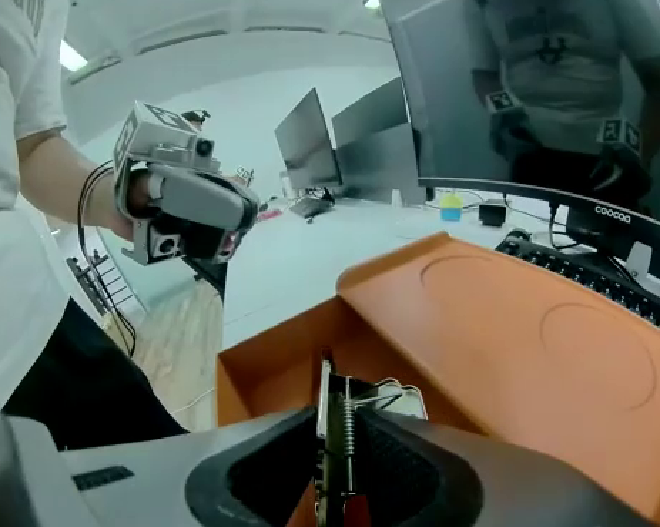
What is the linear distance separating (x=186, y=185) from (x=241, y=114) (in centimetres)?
344.7

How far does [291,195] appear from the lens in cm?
180.0

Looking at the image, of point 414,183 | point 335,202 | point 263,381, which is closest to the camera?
point 263,381

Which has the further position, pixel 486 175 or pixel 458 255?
pixel 486 175

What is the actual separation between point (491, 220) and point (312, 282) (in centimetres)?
36.1

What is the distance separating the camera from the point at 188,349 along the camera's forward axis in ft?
4.898

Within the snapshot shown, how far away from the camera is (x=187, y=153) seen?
202 millimetres

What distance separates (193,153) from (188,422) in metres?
1.372

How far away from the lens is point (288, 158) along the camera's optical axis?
1.219m

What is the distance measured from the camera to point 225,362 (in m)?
0.173

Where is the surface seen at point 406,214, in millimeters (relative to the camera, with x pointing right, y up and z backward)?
(226, 150, -626)

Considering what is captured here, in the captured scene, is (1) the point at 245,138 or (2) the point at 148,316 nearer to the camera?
(2) the point at 148,316

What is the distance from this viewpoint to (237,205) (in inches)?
6.22

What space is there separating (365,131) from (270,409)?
1.138m

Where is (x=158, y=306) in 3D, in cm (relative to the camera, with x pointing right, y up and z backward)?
(-238.3, -51.4, -251.7)

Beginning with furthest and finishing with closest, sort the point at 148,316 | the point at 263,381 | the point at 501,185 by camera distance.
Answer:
the point at 148,316, the point at 501,185, the point at 263,381

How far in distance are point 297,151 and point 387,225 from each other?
2.510 feet

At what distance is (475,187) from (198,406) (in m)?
1.539

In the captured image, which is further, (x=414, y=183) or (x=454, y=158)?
(x=414, y=183)

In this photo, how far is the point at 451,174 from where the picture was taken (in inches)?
13.09

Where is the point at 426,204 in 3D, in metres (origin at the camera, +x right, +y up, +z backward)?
(0.311, 0.200, -0.670)

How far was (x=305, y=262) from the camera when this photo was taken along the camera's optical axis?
1.539 ft

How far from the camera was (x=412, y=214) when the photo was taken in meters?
0.606
